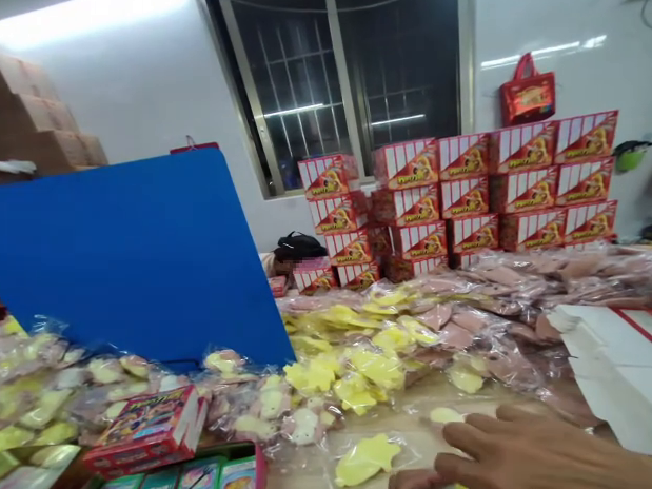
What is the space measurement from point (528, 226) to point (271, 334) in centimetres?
94.2

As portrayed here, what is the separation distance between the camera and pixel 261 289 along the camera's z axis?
2.211 ft

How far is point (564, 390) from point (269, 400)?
536 millimetres

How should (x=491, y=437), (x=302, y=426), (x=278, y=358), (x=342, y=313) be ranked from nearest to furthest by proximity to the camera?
1. (x=491, y=437)
2. (x=302, y=426)
3. (x=278, y=358)
4. (x=342, y=313)

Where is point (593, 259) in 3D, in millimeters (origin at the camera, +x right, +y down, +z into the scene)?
(644, 50, 793)

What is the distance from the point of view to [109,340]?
771mm

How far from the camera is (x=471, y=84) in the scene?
2173mm

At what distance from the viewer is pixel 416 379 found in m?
0.616

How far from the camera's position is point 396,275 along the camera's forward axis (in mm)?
1308

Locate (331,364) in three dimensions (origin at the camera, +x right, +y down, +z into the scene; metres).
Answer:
(0.009, 0.336, 0.647)

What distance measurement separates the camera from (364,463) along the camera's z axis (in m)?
0.402

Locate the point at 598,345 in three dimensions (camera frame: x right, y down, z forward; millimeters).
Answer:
(460, 225, 513)

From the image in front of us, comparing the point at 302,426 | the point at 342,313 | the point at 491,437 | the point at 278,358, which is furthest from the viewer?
the point at 342,313

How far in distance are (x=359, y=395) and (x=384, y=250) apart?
1016 millimetres

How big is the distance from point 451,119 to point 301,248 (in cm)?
193.4

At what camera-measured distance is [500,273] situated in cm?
80.9

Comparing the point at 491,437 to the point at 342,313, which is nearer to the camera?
the point at 491,437

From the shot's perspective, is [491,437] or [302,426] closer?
[491,437]

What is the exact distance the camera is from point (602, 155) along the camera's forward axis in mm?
1067

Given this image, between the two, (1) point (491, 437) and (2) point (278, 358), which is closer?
(1) point (491, 437)

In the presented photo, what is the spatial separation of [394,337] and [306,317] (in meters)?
0.240

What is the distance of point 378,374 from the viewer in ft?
1.781

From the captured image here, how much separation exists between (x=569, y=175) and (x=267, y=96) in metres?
2.212
